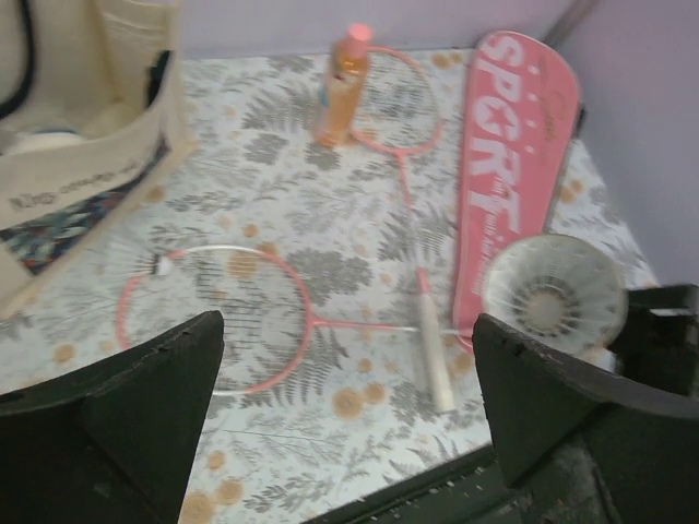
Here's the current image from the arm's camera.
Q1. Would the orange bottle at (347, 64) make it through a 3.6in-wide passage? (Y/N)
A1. Y

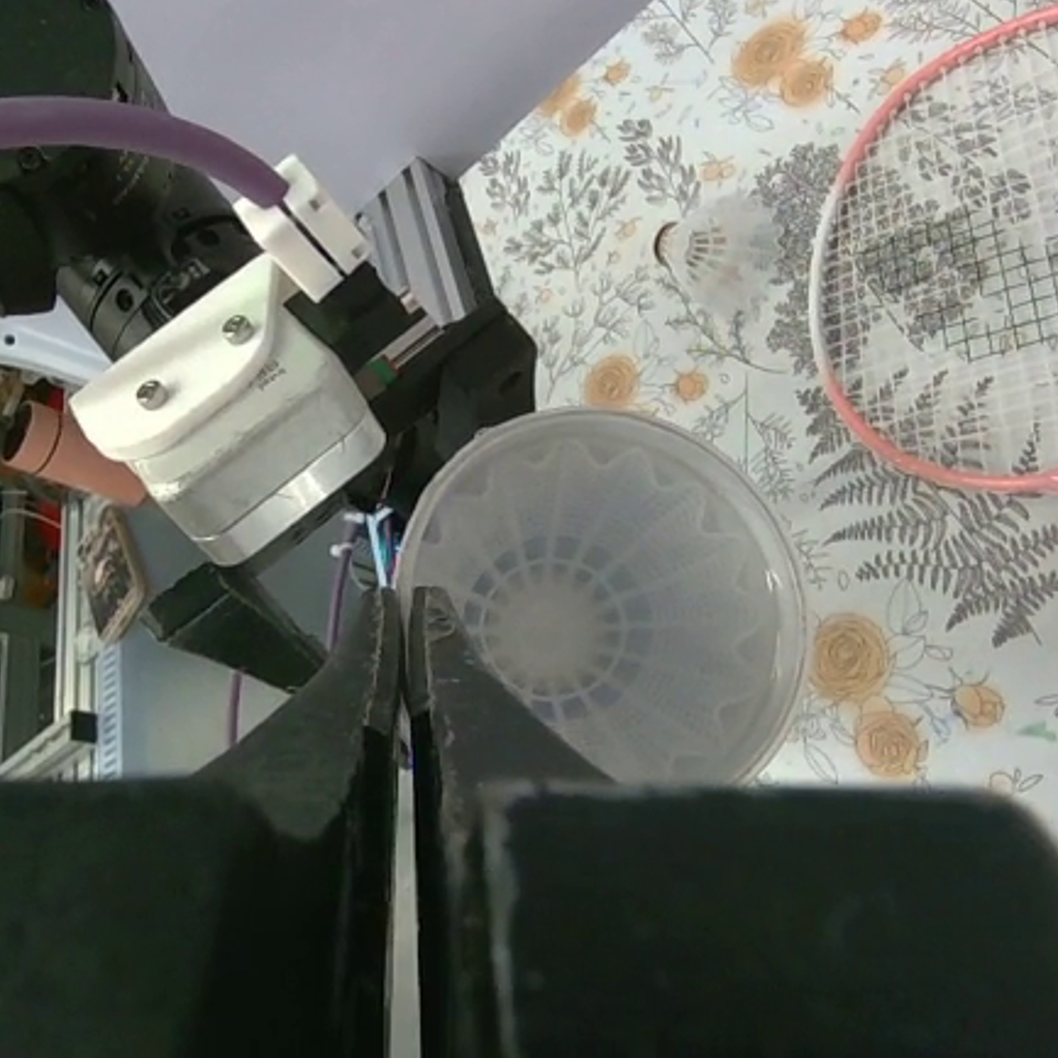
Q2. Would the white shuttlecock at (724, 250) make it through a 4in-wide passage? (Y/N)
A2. Y

